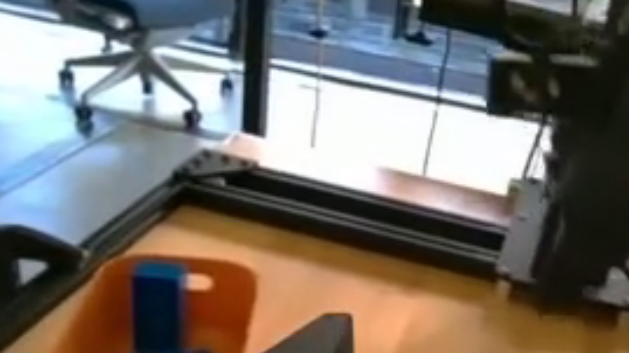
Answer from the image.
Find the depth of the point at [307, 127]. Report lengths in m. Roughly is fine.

The camera is 2.99 m from the point at [307, 127].

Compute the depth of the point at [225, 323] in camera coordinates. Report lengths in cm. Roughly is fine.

Estimated at 55 cm.

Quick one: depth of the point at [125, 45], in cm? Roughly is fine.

Approximately 336 cm.

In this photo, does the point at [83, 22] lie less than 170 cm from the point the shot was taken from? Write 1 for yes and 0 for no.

0

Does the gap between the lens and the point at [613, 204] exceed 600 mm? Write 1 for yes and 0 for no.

0

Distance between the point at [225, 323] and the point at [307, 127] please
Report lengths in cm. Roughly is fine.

Just about 245 cm.

